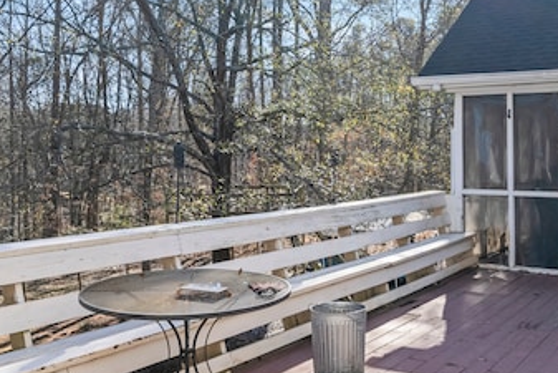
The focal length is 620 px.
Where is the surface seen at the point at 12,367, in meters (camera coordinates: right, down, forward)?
(-1.12, 0.76, 2.70)

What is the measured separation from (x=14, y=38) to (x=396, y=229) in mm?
5297

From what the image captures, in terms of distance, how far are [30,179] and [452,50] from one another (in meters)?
6.42

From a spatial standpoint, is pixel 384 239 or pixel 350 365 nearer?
pixel 350 365

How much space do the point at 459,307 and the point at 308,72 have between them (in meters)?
3.68

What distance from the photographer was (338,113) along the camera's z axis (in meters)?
7.94

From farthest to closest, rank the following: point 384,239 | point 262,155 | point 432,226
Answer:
point 262,155 > point 432,226 > point 384,239

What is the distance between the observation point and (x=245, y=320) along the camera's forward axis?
154 inches

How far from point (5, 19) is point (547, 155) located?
8.30 metres

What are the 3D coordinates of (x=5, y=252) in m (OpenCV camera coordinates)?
(-1.19, 0.28, 2.75)

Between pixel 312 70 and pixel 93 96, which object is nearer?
pixel 312 70

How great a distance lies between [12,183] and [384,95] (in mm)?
5871

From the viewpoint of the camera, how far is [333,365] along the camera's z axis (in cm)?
364

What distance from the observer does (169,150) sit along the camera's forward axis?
8218mm

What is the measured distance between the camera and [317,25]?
825cm

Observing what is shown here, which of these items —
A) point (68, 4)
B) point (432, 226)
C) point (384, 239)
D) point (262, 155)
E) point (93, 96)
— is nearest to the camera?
point (384, 239)

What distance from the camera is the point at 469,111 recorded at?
6991mm

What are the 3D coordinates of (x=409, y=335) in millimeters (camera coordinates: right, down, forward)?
(974, 1102, 4600)

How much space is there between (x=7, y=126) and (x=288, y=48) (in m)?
5.67

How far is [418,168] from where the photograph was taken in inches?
458

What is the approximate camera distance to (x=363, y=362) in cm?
375

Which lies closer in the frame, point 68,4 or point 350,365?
point 350,365

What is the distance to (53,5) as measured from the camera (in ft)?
31.7
